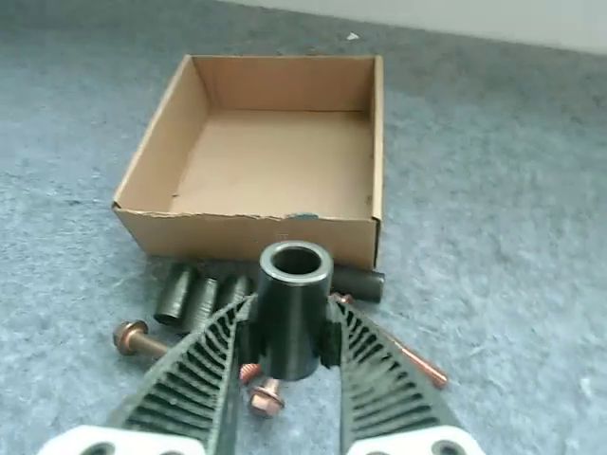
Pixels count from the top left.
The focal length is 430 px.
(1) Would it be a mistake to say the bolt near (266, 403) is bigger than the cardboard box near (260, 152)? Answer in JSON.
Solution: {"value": "yes"}
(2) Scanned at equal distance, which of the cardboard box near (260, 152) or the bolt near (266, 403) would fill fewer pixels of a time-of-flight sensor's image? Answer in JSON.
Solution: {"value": "the bolt"}
